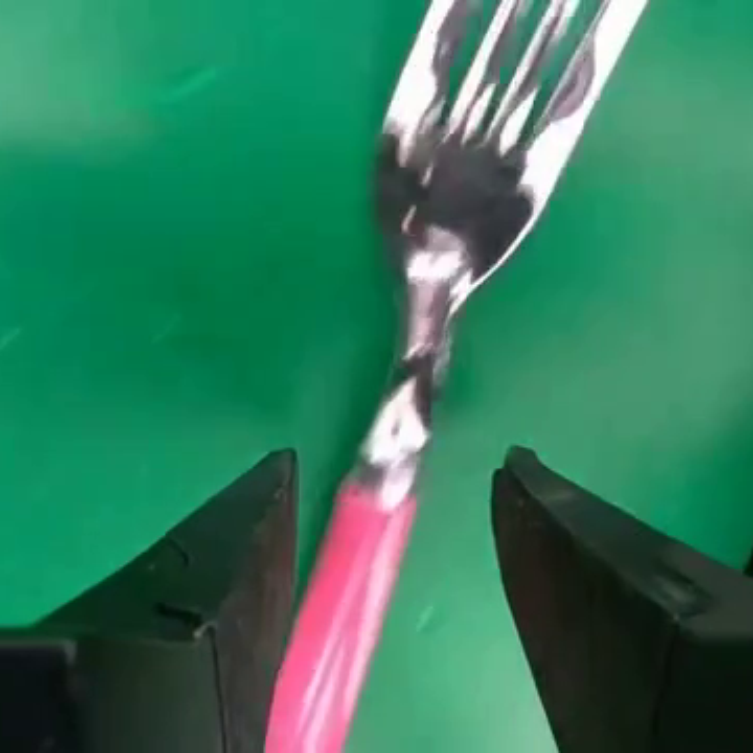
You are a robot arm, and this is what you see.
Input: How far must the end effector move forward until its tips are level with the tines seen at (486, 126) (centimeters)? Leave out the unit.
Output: 1.3
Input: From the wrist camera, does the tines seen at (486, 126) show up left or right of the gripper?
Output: right
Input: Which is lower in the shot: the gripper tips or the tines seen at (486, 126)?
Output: the gripper tips
